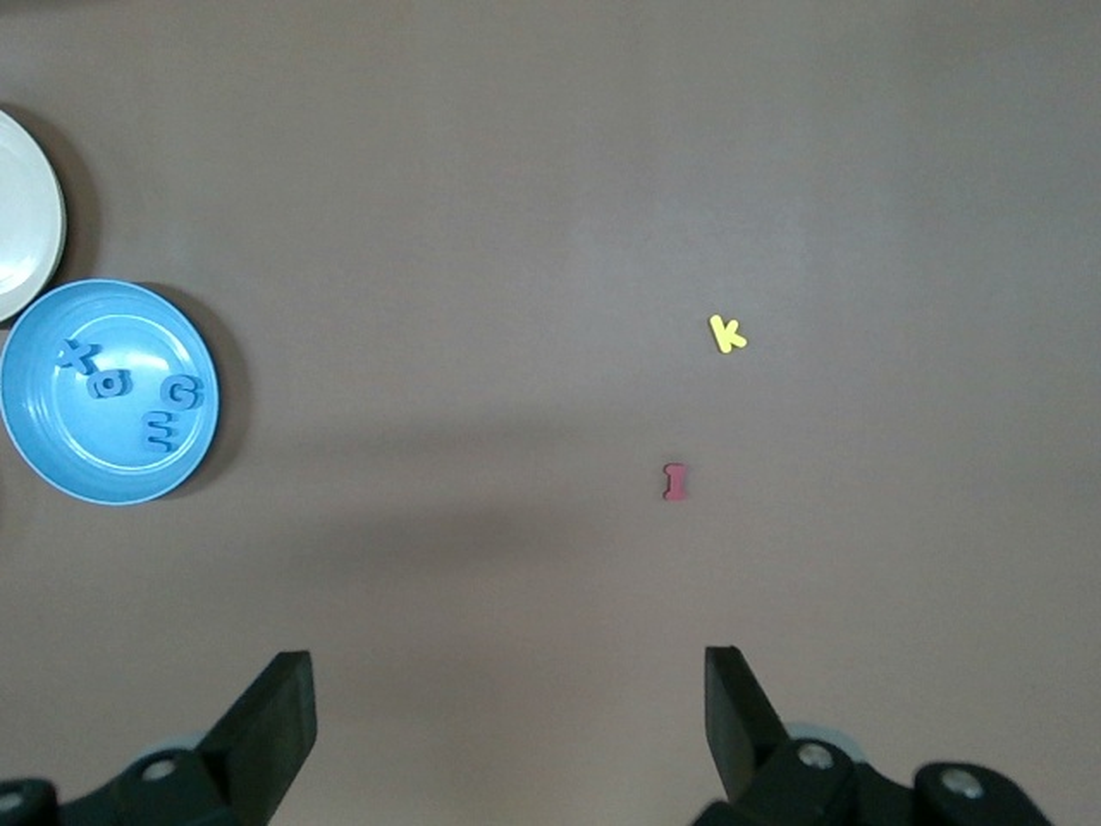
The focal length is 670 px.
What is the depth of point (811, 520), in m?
0.580
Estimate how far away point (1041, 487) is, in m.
0.568
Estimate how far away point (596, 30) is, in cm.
54.7
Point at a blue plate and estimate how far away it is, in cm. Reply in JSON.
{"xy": [109, 382], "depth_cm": 59.1}
